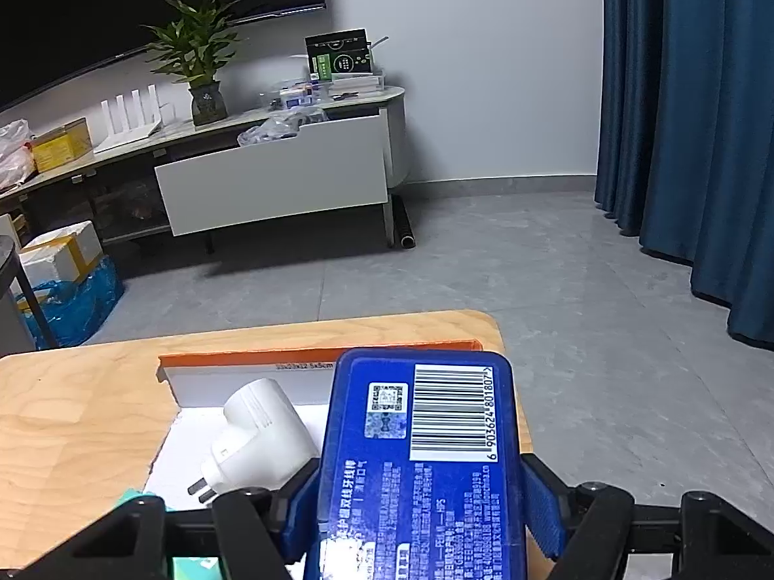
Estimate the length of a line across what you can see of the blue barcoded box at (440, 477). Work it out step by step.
True size ≈ 5.2 cm
Endpoints: (320, 478), (520, 477)
Size in the image = √((520 - 320)² + (478 - 477)²) = 200 px
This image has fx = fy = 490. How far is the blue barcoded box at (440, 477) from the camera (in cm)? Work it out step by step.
Distance = focal length · true size / size in the image = 490 · 5.2 / 200 = 12.7 cm
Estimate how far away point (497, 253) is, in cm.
139.1
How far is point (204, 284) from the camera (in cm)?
137.5
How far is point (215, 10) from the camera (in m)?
1.15
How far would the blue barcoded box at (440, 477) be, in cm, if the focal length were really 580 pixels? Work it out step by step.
Distance = focal length · true size / size in the image = 580 · 5.2 / 200 = 15.1 cm
